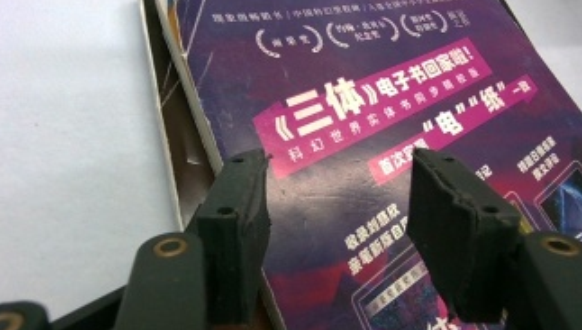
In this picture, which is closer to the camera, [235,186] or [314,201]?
[235,186]

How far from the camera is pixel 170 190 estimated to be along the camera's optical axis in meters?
0.136

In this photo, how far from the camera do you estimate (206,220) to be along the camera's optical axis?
73mm

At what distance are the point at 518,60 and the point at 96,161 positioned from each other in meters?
0.203

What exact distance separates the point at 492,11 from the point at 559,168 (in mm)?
94

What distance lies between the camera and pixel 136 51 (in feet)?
0.508

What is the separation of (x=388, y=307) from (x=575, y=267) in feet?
0.254

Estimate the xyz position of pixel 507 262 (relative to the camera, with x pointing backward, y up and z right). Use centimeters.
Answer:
(-7.0, -1.8, 3.9)

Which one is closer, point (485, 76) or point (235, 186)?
point (235, 186)

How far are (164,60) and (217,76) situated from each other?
23mm

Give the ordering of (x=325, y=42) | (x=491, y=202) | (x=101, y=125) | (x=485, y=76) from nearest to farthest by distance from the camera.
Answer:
1. (x=491, y=202)
2. (x=101, y=125)
3. (x=325, y=42)
4. (x=485, y=76)

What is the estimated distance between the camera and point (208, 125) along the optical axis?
0.134m

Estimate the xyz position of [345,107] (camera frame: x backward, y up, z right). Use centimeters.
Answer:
(-15.5, 2.3, 2.2)

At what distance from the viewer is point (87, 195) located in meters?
0.129

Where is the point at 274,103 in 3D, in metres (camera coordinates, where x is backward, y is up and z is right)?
(-0.146, 0.023, -0.006)

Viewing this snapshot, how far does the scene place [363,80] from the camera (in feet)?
0.533

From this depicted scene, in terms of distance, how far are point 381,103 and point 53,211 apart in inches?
4.87

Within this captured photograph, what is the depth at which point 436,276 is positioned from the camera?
0.279 feet

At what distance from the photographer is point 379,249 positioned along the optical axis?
13.6cm

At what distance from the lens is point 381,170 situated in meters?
0.149

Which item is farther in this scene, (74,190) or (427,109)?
(427,109)

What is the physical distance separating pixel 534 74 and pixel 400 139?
99 mm

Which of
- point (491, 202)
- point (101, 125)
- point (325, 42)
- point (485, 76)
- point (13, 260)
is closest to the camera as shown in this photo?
point (491, 202)
